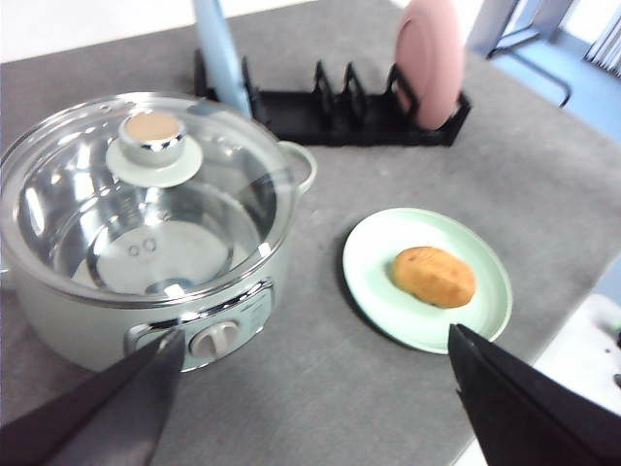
<question>Is it pixel (103, 104) or pixel (220, 26) that's farther from the camera?</question>
<answer>Pixel (220, 26)</answer>
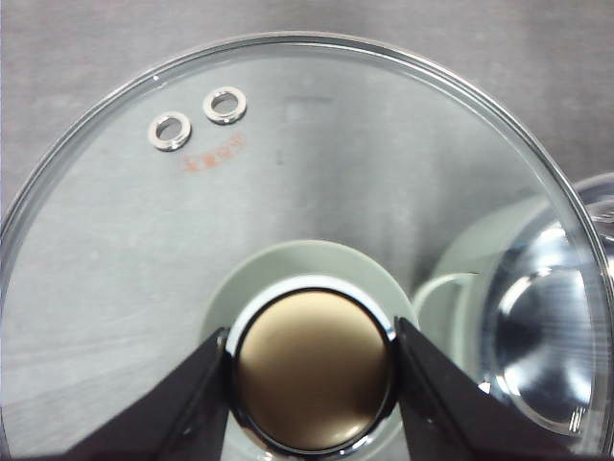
<question>Is it pixel (494, 22) or pixel (501, 405) that's farther from the camera?</question>
<answer>Pixel (494, 22)</answer>
